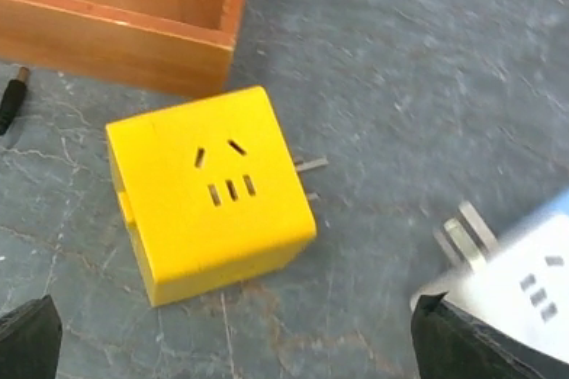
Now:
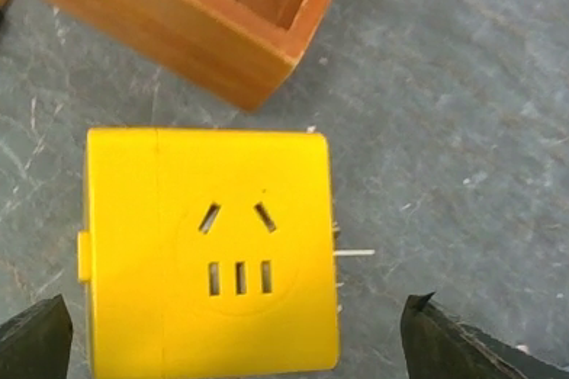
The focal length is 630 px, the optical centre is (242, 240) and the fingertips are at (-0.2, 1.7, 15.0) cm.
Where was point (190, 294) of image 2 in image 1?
[201, 208]
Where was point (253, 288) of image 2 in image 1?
[242, 194]
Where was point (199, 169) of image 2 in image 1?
[184, 128]
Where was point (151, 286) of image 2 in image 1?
[174, 210]
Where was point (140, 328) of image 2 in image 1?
[175, 239]
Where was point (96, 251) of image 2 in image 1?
[133, 202]
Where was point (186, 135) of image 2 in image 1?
[169, 111]
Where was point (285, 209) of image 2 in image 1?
[249, 139]
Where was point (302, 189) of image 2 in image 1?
[257, 123]
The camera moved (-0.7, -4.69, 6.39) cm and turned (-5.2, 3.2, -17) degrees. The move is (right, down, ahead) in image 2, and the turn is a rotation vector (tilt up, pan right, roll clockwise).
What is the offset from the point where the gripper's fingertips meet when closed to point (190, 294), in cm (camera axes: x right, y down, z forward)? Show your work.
In image 1: (201, 208)
Lens distortion: small
Corrected for the turn = (201, 208) rotated by (5.2, -3.2, 17) degrees = (185, 135)
Shift in y = 135 - 294 = -159 px
Pixels from centre = 135 - 240 = -105 px
Depth = (focal length * move down - pixels from centre * move ahead) / shift = (630 * (-4.69) - (-105) * 6.39) / (-159) = (-2954.7 - (-670.95)) / (-159) = -2283.75 / (-159) = 14.4 cm
Right of the camera = (x - centre x) * depth / focal length = (190 - 242) * 14.4 / 630 = -1.2 cm
Down from the camera = (y - centre y) * depth / focal length = (294 - 240) * 14.4 / 630 = 1.2 cm
From the fingertips = (right, down, depth) - fingertips = (-1.2, 1.2, 14.4) - (-0.2, 1.7, 15.0) = (-1.0, -0.5, -0.6) cm
Would closing now pinch that exact spot? yes
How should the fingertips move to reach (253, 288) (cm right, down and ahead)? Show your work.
In image 1: (242, 194)
Lens distortion: small
Corrected for the turn = (242, 194) rotated by (5.2, -3.2, 17) degrees = (229, 134)
Shift in y = 134 - 288 = -154 px
Pixels from centre = 134 - 240 = -106 px
Depth = (focal length * move down - pixels from centre * move ahead) / shift = (630 * (-4.69) - (-106) * 6.39) / (-154) = (-2954.7 - (-677.34)) / (-154) = -2277.36 / (-154) = 14.8 cm
Right of the camera = (x - centre x) * depth / focal length = (253 - 242) * 14.8 / 630 = 0.3 cm
Down from the camera = (y - centre y) * depth / focal length = (288 - 240) * 14.8 / 630 = 1.1 cm
From the fingertips = (right, down, depth) - fingertips = (0.3, 1.1, 14.8) - (-0.2, 1.7, 15.0) = (0.5, -0.6, -0.2) cm
Would closing now pinch that exact spot? yes
